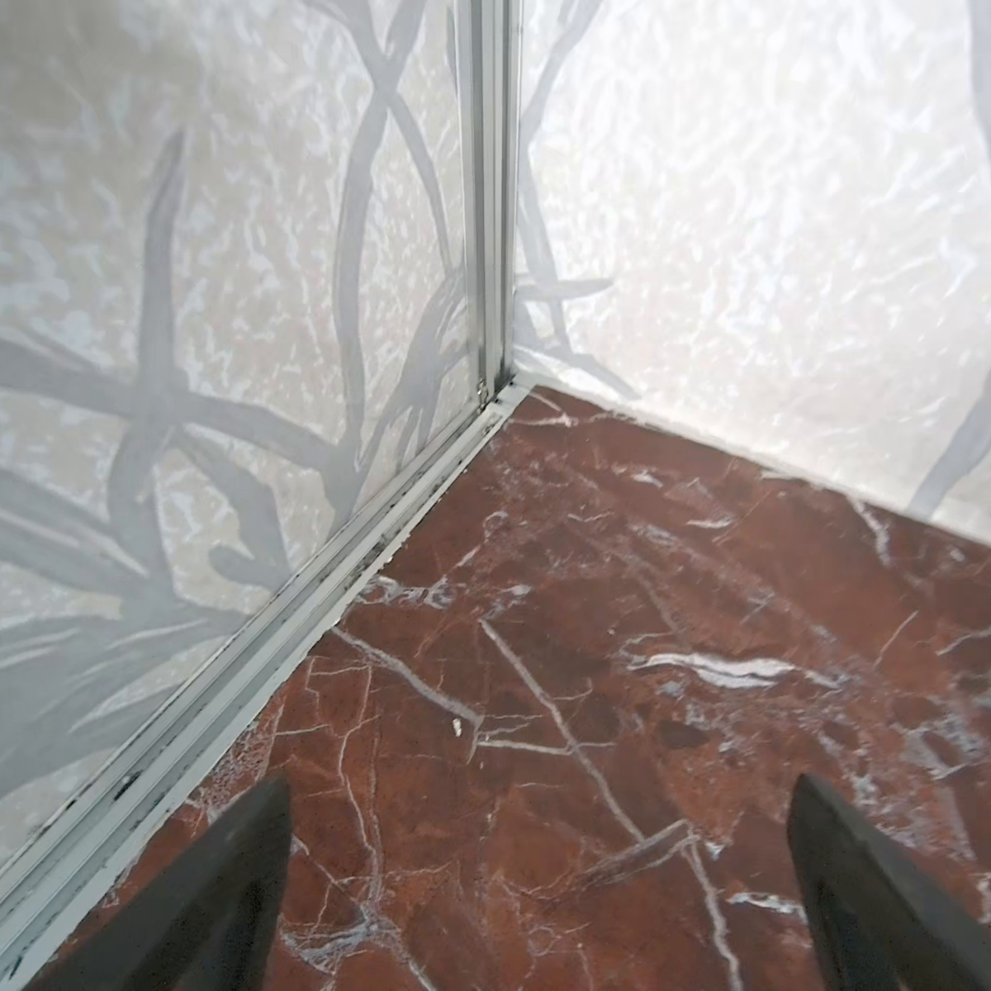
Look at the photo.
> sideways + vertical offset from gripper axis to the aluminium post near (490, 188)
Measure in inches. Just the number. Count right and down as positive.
-1.2, -3.6
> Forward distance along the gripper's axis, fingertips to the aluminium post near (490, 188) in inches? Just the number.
16.9
